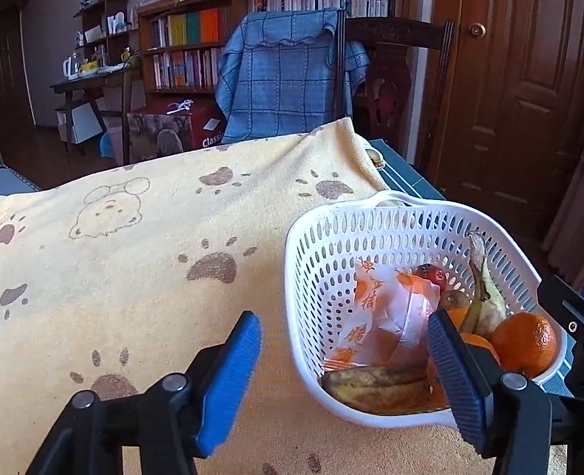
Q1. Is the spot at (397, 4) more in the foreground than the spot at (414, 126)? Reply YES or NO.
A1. YES

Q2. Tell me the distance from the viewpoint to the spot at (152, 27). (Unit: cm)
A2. 165.5cm

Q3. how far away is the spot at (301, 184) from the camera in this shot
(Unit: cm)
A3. 38.3cm

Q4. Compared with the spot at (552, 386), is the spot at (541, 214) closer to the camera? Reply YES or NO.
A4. NO

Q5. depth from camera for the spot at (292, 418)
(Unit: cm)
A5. 19.1cm

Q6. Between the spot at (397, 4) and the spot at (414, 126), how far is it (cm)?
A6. 57.0cm

